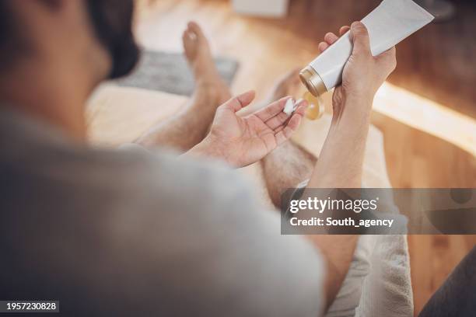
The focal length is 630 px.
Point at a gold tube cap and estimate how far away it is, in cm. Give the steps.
Pixel: (313, 81)
Endpoints: (303, 69), (322, 93)
Apparent size = √((322 - 303)² + (93 - 69)²) = 31 px
Real size ≈ 4.3 cm
Distance from the camera = focal length × real size / apparent size = 630 × 4.3 / 31 = 87.4 cm
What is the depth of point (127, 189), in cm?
61.2
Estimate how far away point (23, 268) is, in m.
0.613
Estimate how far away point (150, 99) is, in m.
1.287
